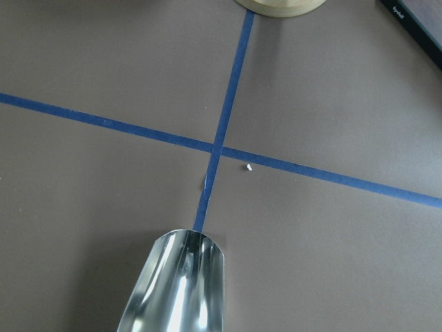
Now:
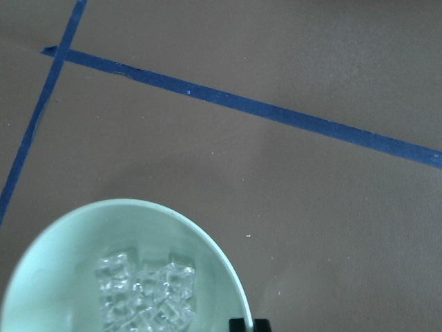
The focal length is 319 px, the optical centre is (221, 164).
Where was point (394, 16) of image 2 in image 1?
[81, 38]
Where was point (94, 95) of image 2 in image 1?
out of view
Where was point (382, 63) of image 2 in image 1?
[74, 67]
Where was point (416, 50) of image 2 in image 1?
[93, 59]
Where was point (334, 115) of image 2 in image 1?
[47, 100]
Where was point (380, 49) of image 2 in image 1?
[73, 59]
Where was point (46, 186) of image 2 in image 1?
out of view
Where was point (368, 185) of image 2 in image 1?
[67, 140]
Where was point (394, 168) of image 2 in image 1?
[81, 130]
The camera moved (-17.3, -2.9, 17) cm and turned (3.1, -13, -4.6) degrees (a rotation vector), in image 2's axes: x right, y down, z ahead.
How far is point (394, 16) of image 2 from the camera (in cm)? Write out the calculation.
Same point in image 1: (81, 38)
Lens distortion: small
With the camera's turn undone = (81, 38) rotated by (-3.1, 13, 4.6) degrees = (171, 58)
Parallax in x = 171 − 394 = -223 px
Pixels from centre = 171 − 221 = -50 px
Depth = (focal length × move right − pixels from centre × move ahead) ÷ parallax = (319 × (-17.3) − (-50) × 17) ÷ (-223) = (-5518.7 − (-850)) ÷ (-223) = -4668.7 ÷ (-223) = 20.9 cm
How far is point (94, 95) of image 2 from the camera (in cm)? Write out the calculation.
Same point in image 1: out of view, so can't triangulate
Estimated depth ≈ 24.3 cm
